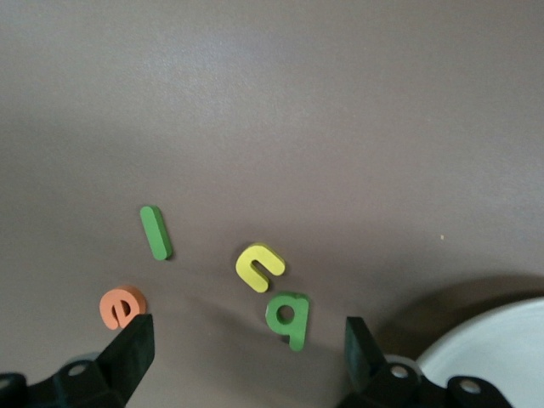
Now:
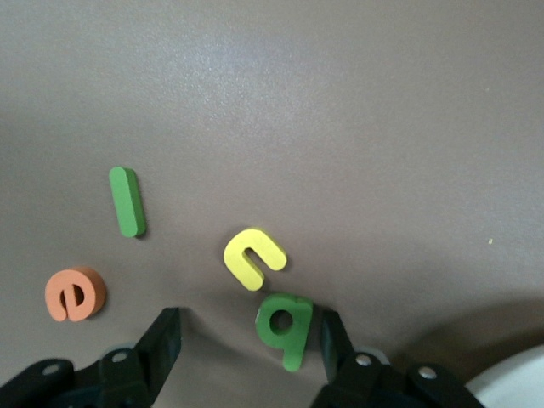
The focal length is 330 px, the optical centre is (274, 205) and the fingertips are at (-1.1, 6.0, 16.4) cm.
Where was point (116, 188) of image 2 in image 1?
[146, 223]
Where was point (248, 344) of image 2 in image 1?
[261, 333]
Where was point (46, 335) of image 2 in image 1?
[103, 341]
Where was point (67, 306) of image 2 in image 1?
[118, 317]
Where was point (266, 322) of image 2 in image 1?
[273, 315]
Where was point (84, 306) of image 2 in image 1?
[131, 316]
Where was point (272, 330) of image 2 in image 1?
[279, 321]
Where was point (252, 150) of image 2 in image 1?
[252, 172]
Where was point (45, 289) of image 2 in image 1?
[99, 306]
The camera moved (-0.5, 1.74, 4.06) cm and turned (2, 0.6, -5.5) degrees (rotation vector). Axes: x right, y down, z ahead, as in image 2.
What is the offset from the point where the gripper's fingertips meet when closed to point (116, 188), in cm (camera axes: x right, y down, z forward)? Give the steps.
Match in image 1: (146, 223)
Lens distortion: small
Corrected for the turn = (146, 223) rotated by (-2, -0.6, 5.5) degrees = (140, 222)
Disparity in y = 222 − 188 = 34 px
Pixels from centre = 222 − 205 = 17 px
Depth = (focal length × move down − pixels from centre × move ahead) ÷ disparity = (330 × 1.74 − 17 × 4.06) ÷ 34 = (574.2 − 69.02) ÷ 34 = 505.18 ÷ 34 = 14.9 cm
Right of the camera = (x − centre x) × depth ÷ focal length = (116 − 274) × 14.9 ÷ 330 = -7.1 cm
Down from the camera = (y − centre y) × depth ÷ focal length = (188 − 205) × 14.9 ÷ 330 = -0.8 cm
Offset = (right, down, depth) − fingertips = (-7.1, -0.8, 14.9) − (-1.1, 6.0, 16.4) = (-6.0, -6.8, -1.5) cm
If I closed now, would that point be between the fingertips? no
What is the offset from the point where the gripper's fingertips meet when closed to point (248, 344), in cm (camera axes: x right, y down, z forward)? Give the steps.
Match in image 1: (261, 333)
Lens distortion: small
Corrected for the turn = (261, 333) rotated by (-2, -0.6, 5.5) degrees = (244, 344)
Disparity in x = 244 − 248 = -4 px, too small to triangulate
Depth ≈ 15.6 cm
Right of the camera = (x − centre x) × depth ÷ focal length = (248 − 274) × 15.6 ÷ 330 = -1.2 cm
Down from the camera = (y − centre y) × depth ÷ focal length = (344 − 205) × 15.6 ÷ 330 = 6.6 cm
Offset = (right, down, depth) − fingertips = (-1.2, 6.6, 15.6) − (-1.1, 6.0, 16.4) = (-0.1, 0.6, -0.8) cm
If I closed now, would that point be between the fingertips? yes
